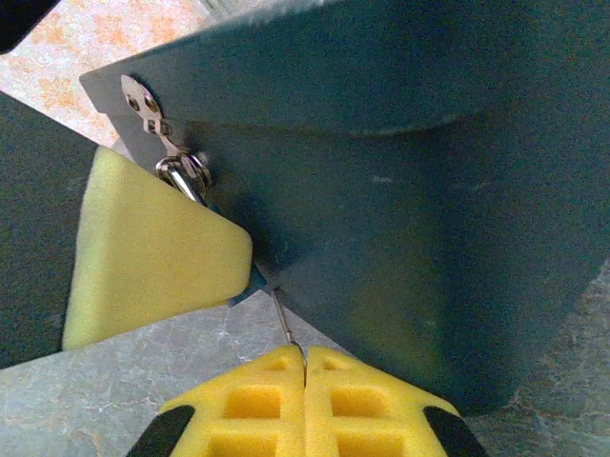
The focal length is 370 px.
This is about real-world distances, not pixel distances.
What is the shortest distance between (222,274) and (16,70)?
0.678 m

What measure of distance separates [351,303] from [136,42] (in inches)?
29.38

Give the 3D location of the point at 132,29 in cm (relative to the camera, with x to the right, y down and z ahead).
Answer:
(-31.2, -34.6, 65.3)

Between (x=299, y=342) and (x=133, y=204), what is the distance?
120mm

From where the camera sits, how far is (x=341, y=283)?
75 millimetres

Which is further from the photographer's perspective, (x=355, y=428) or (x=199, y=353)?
(x=199, y=353)

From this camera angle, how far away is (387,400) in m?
0.070

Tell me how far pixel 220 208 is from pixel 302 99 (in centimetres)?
6.3

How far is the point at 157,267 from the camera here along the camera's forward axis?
7.2cm

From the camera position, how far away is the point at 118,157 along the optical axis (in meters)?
0.067

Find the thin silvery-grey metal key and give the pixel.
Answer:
[284,323]

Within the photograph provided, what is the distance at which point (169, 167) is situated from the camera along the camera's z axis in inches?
3.54

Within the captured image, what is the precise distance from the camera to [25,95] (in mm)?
565

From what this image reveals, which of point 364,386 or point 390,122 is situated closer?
point 390,122

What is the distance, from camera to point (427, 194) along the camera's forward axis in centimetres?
4.4

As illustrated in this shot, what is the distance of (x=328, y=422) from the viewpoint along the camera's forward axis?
0.199ft

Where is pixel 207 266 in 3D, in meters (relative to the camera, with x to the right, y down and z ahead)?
(-0.022, 0.009, 0.079)

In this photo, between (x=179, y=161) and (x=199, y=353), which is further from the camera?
(x=199, y=353)
